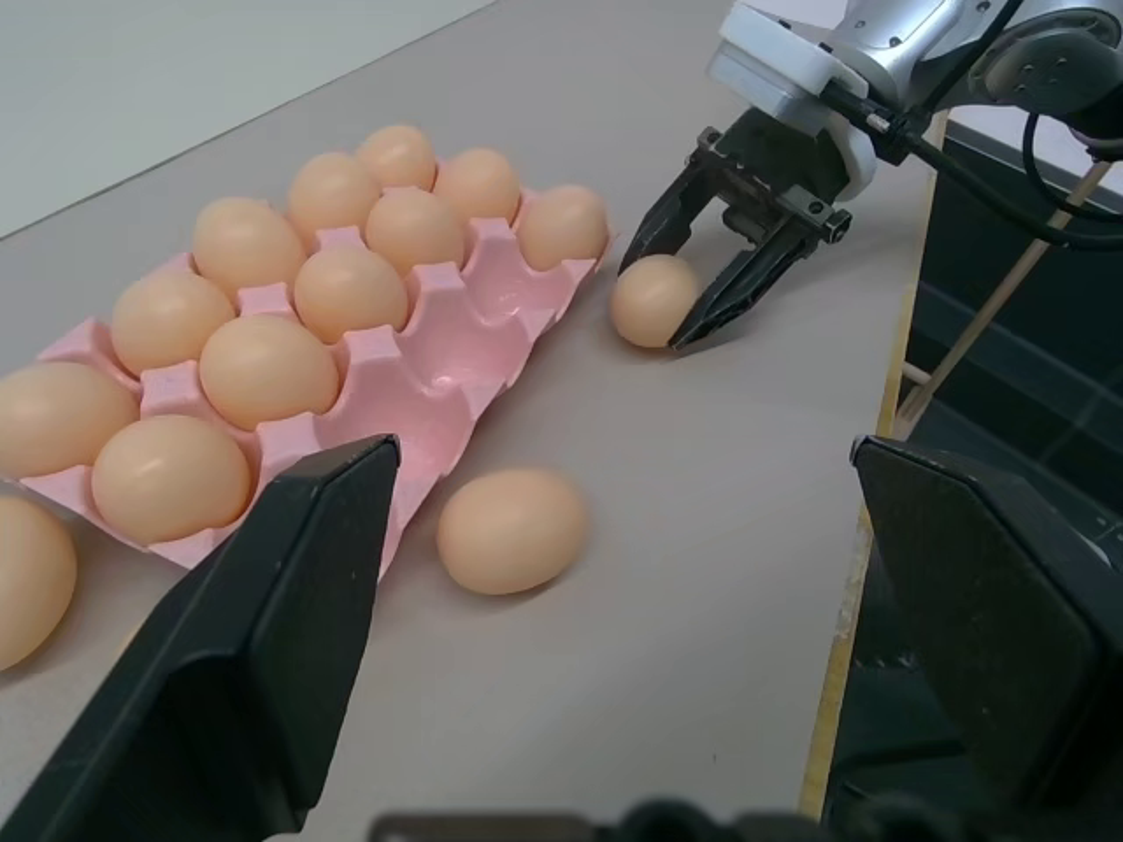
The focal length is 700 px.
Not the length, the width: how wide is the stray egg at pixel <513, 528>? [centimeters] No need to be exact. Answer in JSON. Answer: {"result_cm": 5}
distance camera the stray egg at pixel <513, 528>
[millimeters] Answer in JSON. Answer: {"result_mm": 197}
